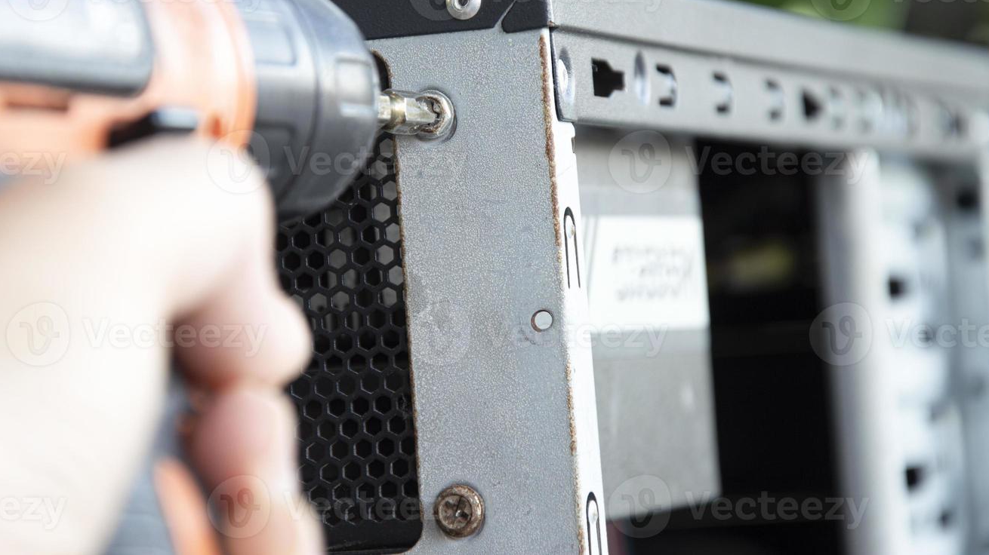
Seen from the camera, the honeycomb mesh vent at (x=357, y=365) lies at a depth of 33 centimeters.
